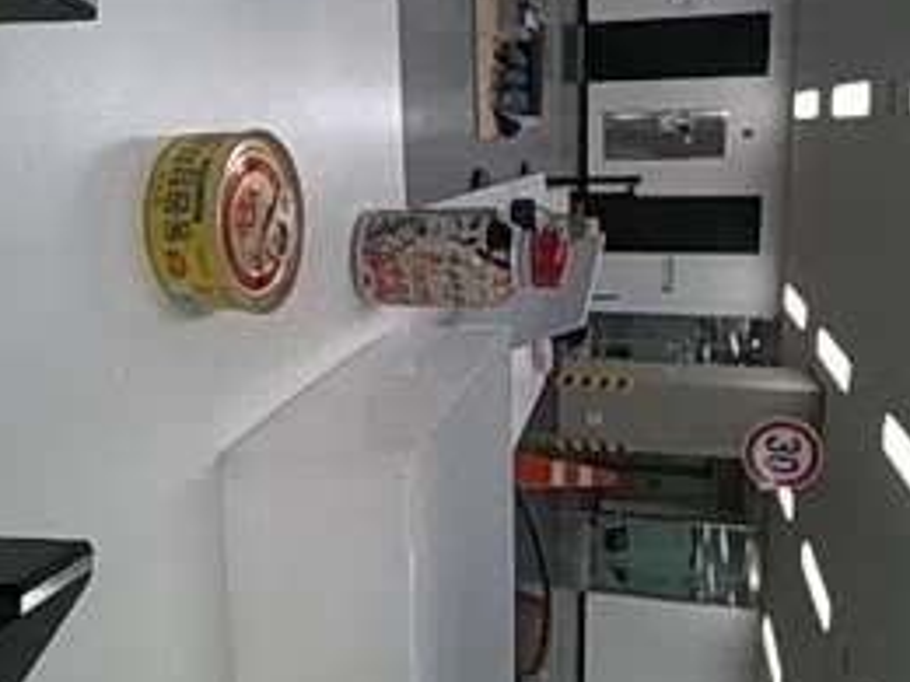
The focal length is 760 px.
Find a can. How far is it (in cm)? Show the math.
Location: (225, 211)
Edge pixels: (224, 134), (224, 306)
Apparent size = 306 − 134 = 172 px
Real size ≈ 6.7 cm
Depth = focal length × real size / apparent size = 760 × 6.7 / 172 = 29.6 cm
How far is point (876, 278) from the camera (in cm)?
603.0
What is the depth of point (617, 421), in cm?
852.6
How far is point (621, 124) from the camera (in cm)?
1018.7
